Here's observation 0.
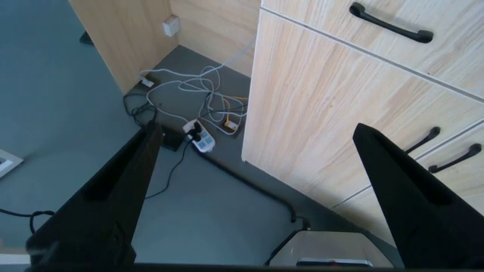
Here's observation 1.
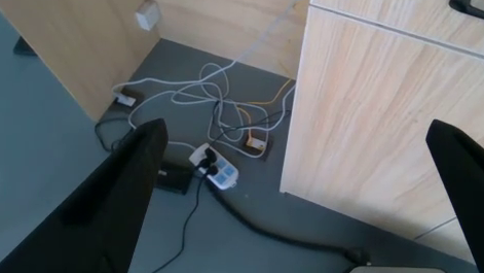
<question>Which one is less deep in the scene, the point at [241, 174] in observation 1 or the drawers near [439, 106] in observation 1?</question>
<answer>drawers near [439, 106] in observation 1</answer>
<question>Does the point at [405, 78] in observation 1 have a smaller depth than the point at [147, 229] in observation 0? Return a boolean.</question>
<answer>true</answer>
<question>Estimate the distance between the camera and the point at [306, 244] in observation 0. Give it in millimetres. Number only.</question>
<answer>755</answer>
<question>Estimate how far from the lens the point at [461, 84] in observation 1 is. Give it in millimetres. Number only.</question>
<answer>443</answer>
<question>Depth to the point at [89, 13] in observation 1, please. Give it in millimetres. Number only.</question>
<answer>1033</answer>
